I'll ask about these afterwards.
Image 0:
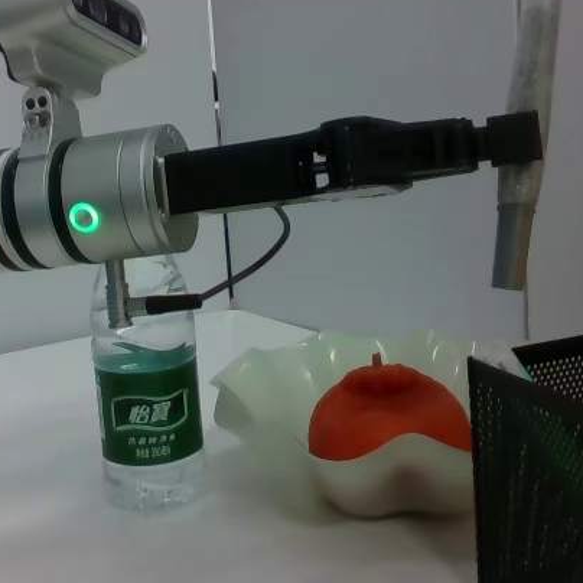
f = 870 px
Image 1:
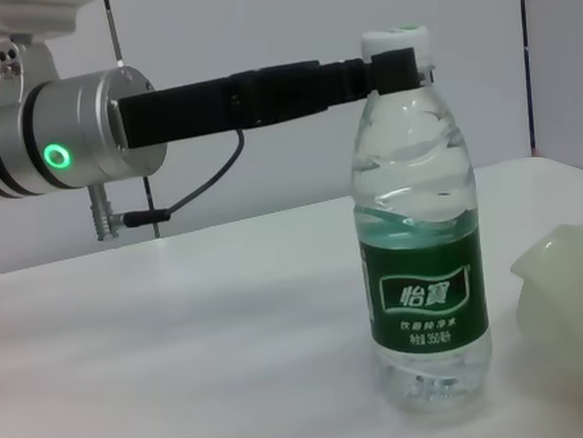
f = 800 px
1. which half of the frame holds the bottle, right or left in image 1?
Right
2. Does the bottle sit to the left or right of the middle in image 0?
Left
